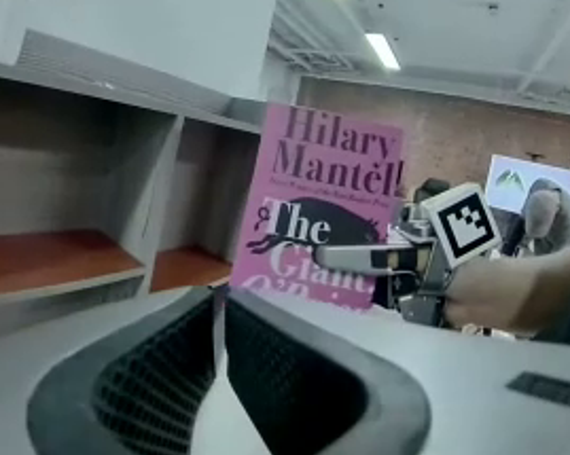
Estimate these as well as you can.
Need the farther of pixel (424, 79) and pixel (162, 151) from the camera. pixel (424, 79)
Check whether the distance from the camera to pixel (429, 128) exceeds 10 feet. Yes
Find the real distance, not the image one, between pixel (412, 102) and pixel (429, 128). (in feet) 1.4
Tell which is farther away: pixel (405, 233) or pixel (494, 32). pixel (494, 32)
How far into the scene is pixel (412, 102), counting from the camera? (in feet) 14.1
